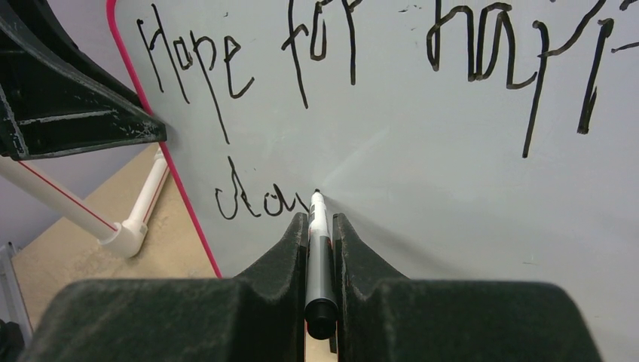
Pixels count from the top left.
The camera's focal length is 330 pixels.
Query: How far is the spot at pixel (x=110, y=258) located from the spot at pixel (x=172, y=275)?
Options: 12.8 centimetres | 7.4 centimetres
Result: 12.8 centimetres
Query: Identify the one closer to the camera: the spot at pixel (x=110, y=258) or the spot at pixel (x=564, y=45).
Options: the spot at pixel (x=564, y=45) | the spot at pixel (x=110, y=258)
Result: the spot at pixel (x=564, y=45)
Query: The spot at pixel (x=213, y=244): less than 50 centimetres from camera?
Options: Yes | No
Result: Yes
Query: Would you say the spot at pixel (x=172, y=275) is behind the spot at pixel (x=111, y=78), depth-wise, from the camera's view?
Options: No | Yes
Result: Yes
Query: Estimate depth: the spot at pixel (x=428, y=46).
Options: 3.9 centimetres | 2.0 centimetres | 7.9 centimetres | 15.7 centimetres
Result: 15.7 centimetres
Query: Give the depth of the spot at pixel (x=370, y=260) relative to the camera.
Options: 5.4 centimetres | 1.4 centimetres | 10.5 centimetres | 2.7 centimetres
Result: 10.5 centimetres
